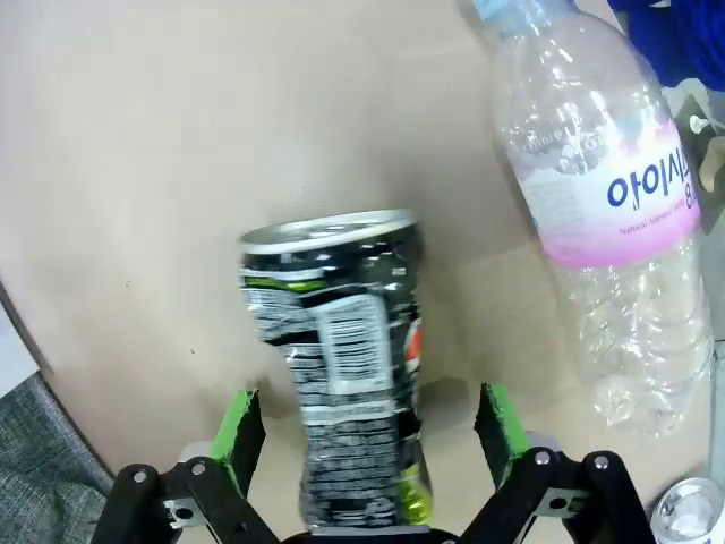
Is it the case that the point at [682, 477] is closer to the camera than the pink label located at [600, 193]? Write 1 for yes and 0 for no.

0

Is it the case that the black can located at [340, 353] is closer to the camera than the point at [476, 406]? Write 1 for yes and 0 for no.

1

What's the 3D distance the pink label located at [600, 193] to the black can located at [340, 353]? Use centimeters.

about 8.0 centimeters

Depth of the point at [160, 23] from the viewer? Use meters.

about 0.121 meters

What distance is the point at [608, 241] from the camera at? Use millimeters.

about 96 millimeters

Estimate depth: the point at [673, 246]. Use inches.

about 3.6 inches

